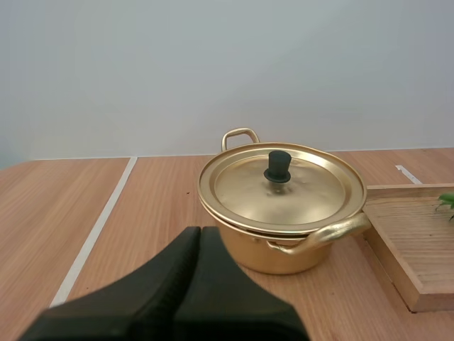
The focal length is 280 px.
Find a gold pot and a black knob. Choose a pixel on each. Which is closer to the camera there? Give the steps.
Gold pot: pixel (281, 212), depth ≈ 24.6 cm
Black knob: pixel (277, 165), depth ≈ 27.4 cm
Depths: 24.6 < 27.4
Closer to the camera: gold pot
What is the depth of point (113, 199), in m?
0.390
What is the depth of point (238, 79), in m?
0.438
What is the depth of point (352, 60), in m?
0.429
